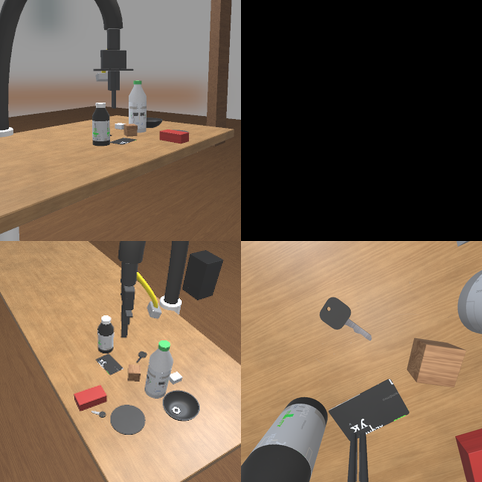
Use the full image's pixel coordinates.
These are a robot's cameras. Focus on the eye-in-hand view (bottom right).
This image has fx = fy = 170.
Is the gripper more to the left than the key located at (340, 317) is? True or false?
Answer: False.
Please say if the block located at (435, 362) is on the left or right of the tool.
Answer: right
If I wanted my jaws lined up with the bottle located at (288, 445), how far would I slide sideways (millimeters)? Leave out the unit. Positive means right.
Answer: -55
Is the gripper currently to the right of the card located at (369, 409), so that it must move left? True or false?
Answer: False.
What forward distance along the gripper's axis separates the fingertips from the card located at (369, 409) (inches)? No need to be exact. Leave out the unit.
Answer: 4
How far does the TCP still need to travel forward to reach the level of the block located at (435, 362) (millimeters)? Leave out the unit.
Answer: 64
